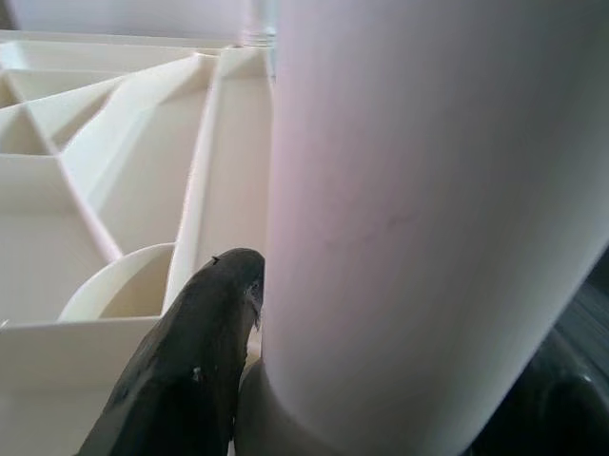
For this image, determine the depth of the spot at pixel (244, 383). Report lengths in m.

about 0.07 metres

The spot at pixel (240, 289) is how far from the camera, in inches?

about 3 inches

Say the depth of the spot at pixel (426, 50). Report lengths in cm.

about 4 centimetres

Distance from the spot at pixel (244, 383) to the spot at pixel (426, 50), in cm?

about 6 centimetres

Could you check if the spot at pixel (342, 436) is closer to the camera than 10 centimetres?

yes

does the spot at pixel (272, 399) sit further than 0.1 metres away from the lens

no

